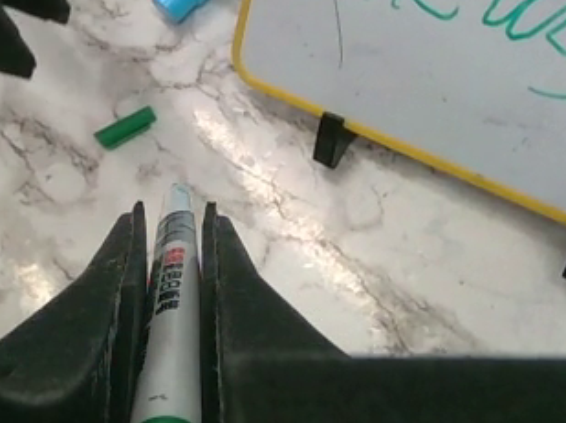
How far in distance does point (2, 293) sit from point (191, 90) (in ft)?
0.585

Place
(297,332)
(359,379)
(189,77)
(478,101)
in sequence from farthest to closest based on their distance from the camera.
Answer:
(189,77)
(478,101)
(297,332)
(359,379)

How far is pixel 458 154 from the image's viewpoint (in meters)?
0.392

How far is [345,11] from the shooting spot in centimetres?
39.6

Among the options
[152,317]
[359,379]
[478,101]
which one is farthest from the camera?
[478,101]

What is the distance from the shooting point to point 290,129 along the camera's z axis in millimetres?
451

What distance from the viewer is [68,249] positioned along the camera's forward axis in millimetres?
448

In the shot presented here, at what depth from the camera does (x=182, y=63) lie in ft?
1.586

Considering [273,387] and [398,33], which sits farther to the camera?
[398,33]

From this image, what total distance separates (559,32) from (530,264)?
0.123 meters

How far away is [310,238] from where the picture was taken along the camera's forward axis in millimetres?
423

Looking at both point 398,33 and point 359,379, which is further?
point 398,33

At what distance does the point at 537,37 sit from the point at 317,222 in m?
0.155

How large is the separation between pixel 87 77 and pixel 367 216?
8.74 inches

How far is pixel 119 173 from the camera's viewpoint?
462 mm

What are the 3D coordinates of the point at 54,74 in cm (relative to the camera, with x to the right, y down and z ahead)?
(-16.5, -9.9, 50.1)

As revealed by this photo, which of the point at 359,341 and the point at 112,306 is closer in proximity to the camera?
the point at 112,306

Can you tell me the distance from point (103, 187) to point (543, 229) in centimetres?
26.2

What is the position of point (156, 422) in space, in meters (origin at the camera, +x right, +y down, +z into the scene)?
(-0.016, 0.026, 0.090)

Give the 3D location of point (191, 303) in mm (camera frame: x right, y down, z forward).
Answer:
(-16, 15, 123)

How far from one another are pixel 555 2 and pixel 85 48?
0.316 meters

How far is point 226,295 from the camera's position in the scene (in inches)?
4.18

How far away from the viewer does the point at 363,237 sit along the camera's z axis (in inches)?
16.47
